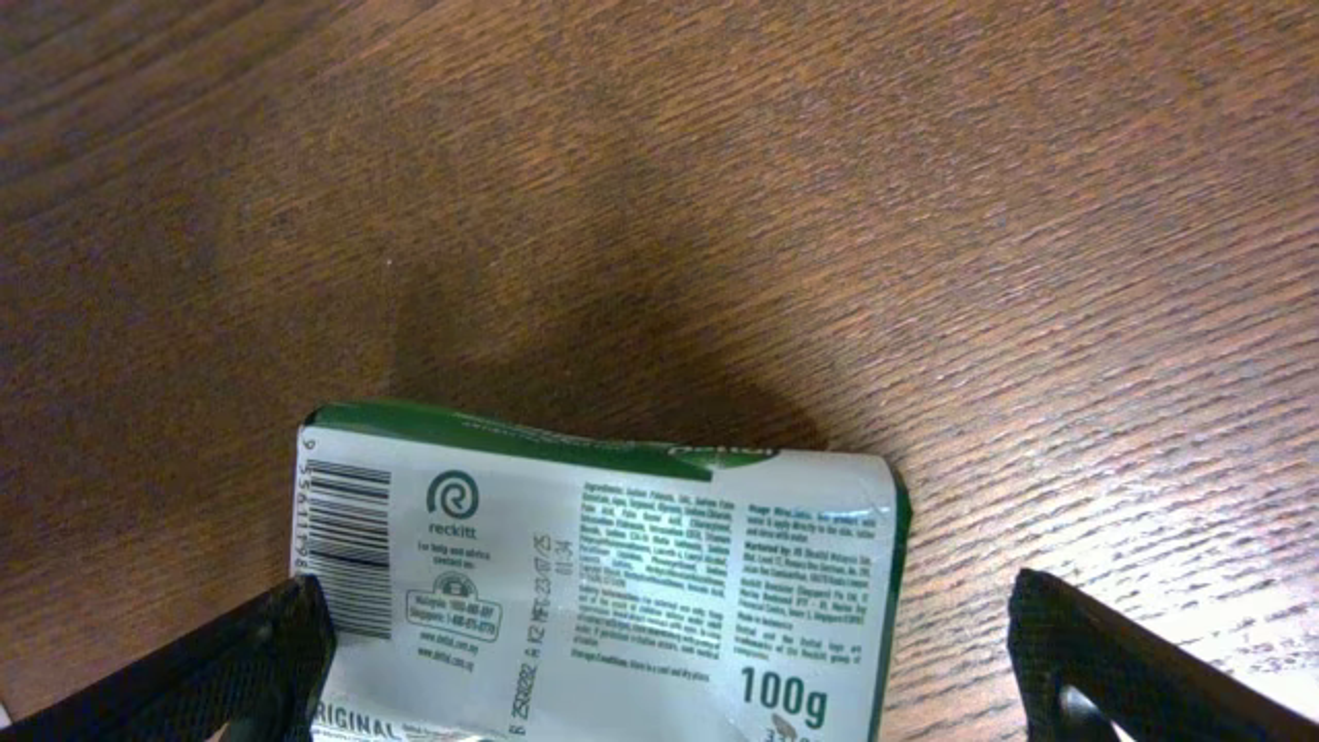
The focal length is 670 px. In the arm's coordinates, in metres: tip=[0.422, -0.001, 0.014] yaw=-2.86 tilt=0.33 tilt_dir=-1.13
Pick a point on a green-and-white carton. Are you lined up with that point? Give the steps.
Green-and-white carton: pixel (592, 588)
Going straight down, the gripper lands at: (652, 614)
Gap right in the image ≈ -0.008 m
Gap up in the image ≈ 0.006 m
Image right, in the arm's axes = (cos(yaw), sin(yaw)) = (cos(-2.86), sin(-2.86)) = (-0.961, -0.278)
Image up, in the arm's axes = (-sin(yaw), cos(yaw)) = (0.278, -0.961)
Move = gap right × image right + gap up × image up = -0.008 × (-0.961, -0.278) + 0.006 × (0.278, -0.961) = (0.009, -0.004) m
Target = tip + move = (0.422, -0.001) + (0.009, -0.004) = (0.431, -0.005) m
Length of the move = √(0.009² + (-0.004)²) = 0.010 m
Lined up (within 0.02 m)? 0.010 < 0.02, so yes
